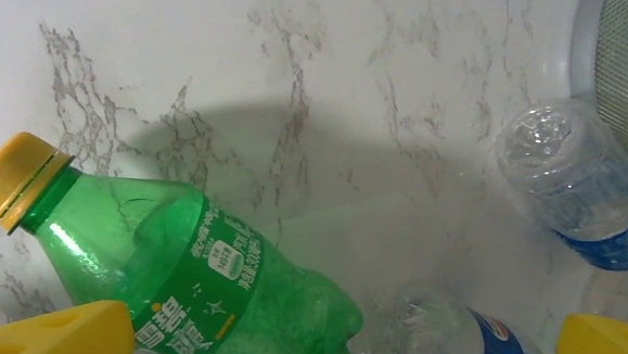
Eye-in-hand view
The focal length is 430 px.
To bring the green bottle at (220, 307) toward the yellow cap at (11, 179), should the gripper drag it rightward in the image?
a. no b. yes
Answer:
a.
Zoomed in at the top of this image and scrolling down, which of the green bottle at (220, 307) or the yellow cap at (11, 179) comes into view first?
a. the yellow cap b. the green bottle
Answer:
a.
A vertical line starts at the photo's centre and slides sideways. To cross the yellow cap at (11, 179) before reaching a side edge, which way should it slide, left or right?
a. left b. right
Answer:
a.
